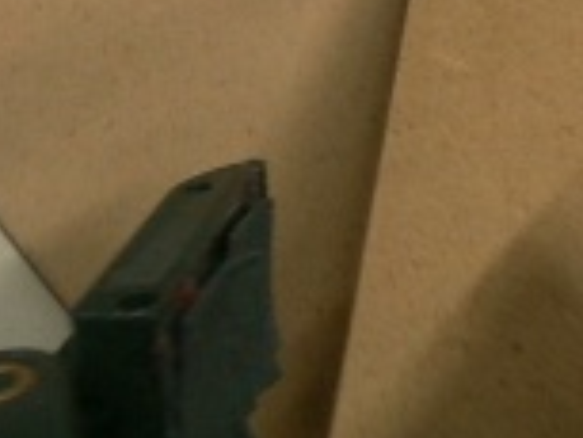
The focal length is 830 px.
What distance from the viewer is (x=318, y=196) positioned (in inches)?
5.90

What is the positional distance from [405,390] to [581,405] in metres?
0.022

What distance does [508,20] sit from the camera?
0.150 m

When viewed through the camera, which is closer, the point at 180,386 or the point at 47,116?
the point at 180,386

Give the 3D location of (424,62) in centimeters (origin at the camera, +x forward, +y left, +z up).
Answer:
(13.4, -2.2, 2.6)

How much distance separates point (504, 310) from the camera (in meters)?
0.101

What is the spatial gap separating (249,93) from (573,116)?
0.063 m

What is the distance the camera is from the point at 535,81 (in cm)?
13.8

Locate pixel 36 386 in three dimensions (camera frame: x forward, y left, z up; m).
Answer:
(0.069, 0.020, -0.013)

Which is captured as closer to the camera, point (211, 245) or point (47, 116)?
point (211, 245)

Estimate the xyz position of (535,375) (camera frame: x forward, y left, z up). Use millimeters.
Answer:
(97, -29, -19)

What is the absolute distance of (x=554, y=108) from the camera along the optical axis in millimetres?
134

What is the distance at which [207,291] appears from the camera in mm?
79

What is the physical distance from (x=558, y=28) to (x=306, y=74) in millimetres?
50

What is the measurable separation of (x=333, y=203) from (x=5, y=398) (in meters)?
0.087

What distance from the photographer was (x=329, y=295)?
0.138 metres

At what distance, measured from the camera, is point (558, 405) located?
95mm

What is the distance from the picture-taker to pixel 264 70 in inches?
6.55

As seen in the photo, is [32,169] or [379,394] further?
[32,169]

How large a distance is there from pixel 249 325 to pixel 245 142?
0.240 ft
